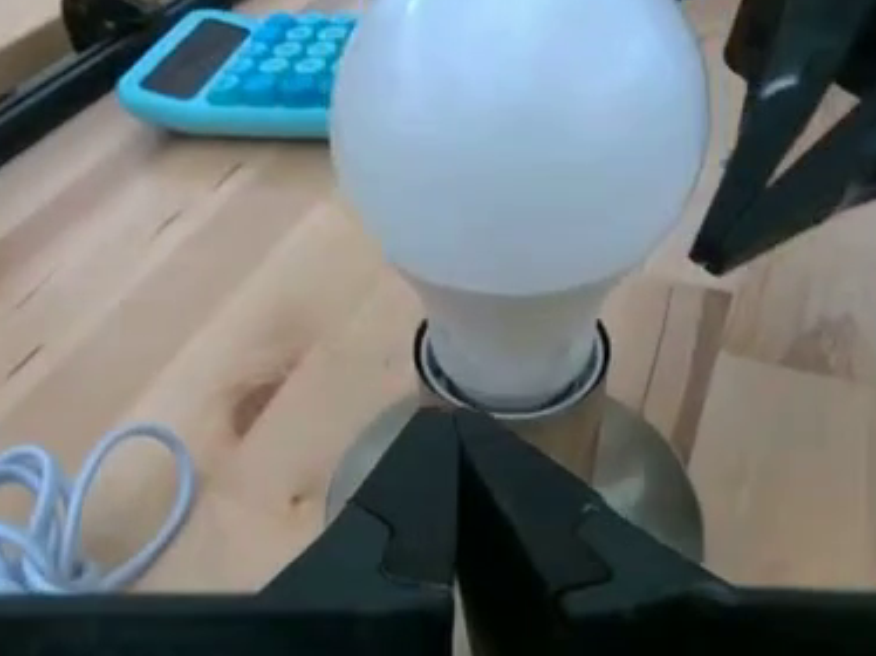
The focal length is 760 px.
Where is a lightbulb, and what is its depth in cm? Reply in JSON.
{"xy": [518, 108], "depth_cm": 9.9}
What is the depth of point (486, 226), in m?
0.106
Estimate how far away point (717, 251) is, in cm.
16.8
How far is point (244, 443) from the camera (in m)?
0.241
